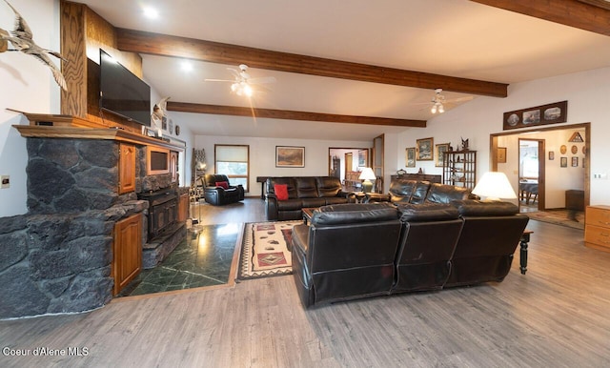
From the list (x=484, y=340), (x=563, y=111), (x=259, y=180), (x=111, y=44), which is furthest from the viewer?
(x=259, y=180)

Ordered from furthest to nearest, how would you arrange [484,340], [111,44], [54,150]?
[111,44] > [54,150] > [484,340]

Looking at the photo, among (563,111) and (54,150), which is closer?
(54,150)

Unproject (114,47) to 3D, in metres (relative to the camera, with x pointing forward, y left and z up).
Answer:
(2.98, 2.50, 1.80)

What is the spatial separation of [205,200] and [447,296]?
7070mm

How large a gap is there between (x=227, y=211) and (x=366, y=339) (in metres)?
5.35

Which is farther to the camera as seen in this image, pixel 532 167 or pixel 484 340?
pixel 532 167

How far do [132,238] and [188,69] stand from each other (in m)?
3.33

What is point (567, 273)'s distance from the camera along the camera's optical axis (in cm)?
263

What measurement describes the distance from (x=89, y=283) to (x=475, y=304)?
344 cm

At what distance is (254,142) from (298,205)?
15.5ft

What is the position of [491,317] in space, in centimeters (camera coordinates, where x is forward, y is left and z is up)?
(187, -154, -110)

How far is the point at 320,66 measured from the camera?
12.6 feet

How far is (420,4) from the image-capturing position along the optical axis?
8.19 feet

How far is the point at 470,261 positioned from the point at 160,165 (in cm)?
408

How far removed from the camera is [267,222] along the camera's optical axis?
5008 mm

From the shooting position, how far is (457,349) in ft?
5.08

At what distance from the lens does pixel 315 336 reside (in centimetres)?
167

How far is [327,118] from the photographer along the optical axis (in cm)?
704

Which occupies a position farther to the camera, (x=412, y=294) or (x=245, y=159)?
(x=245, y=159)

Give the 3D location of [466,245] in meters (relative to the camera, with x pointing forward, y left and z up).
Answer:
(2.12, -1.51, -0.58)

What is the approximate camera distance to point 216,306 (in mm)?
2023

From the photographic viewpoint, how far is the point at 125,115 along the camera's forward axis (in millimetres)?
2797
